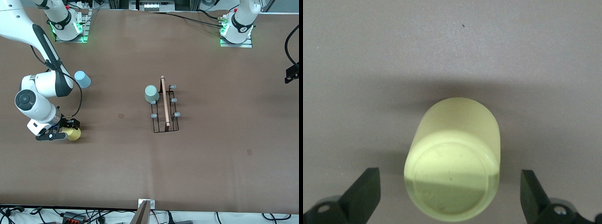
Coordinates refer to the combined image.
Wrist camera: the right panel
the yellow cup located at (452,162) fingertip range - 3.5 cm
